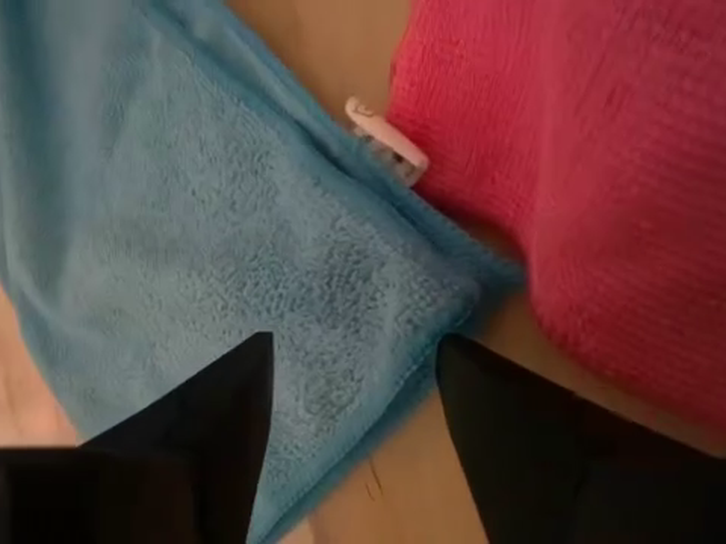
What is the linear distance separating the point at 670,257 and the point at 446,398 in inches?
1.85

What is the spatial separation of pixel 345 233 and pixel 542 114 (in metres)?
0.060

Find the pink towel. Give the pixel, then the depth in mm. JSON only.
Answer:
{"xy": [620, 166], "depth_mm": 81}

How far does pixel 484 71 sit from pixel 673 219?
0.158 feet

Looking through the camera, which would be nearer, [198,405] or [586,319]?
[198,405]

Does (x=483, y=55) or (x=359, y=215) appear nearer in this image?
(x=483, y=55)

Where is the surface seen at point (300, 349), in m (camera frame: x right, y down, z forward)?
(-0.020, 0.024, 0.150)

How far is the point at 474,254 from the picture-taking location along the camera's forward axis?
12.1cm

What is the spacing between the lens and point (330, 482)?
0.154 meters

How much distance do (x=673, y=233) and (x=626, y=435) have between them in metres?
0.035

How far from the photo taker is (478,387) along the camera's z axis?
0.286 feet

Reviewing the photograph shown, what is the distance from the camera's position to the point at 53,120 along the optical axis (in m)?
0.209

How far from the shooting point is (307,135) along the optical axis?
143 mm

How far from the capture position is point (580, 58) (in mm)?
78

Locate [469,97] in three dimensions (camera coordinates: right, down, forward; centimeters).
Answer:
(2.3, -3.8, 10.9)

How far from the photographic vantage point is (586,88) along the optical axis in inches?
3.14

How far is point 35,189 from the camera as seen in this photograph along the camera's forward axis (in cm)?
21.7

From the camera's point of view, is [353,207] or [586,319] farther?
[353,207]
